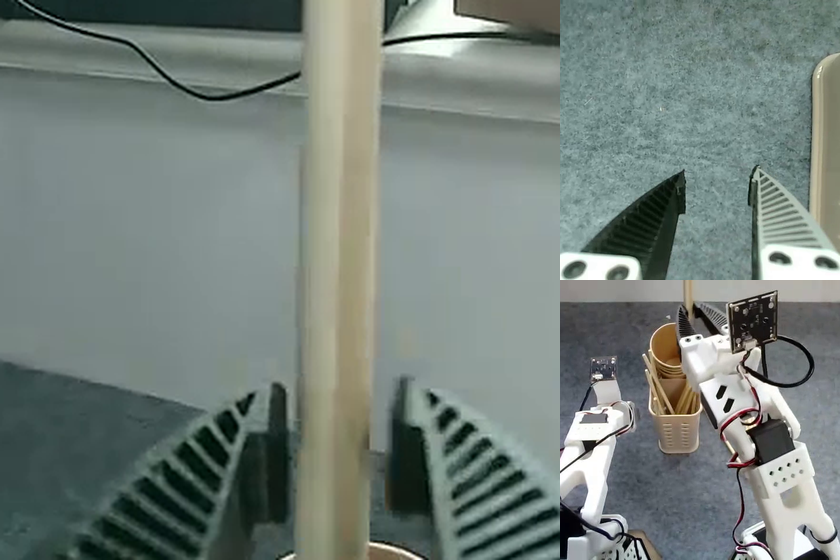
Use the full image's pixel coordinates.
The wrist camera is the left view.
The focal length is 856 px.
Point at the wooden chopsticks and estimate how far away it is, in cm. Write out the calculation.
Location: (340, 123)
Opposite edges: (303, 235), (376, 237)
Size in the image = sqrt((376 - 303)^2 + (237 - 235)^2) = 73 px
Real size: about 1.0 cm
Distance = focal length * real size / size in the image = 856 * 1.0 / 73 = 11.7 cm
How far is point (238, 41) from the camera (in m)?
0.473
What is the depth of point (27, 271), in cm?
63.6
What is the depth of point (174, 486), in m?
0.103
